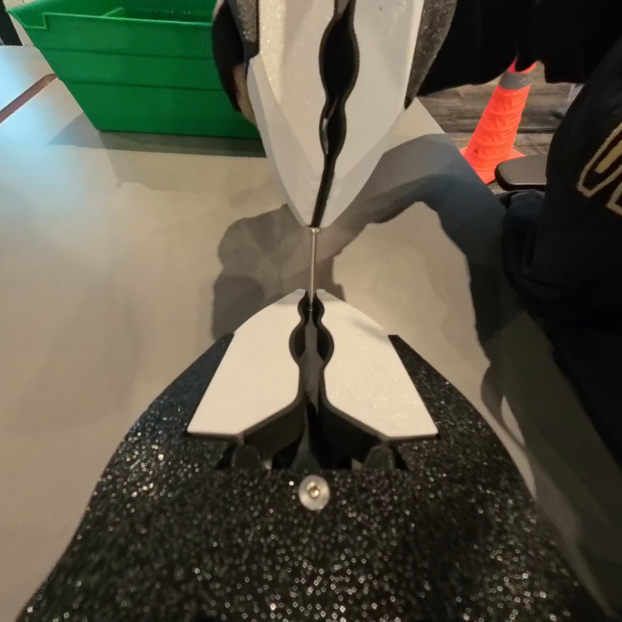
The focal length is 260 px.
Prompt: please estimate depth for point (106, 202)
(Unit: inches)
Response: 10.0 in

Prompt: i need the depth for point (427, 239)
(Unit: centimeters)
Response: 24.3 cm

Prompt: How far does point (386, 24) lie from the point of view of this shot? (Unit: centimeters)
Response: 9.5 cm

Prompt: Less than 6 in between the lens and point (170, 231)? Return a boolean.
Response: false

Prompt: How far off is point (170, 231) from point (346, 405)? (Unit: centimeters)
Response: 23.6 cm

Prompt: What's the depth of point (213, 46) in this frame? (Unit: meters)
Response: 0.120 m

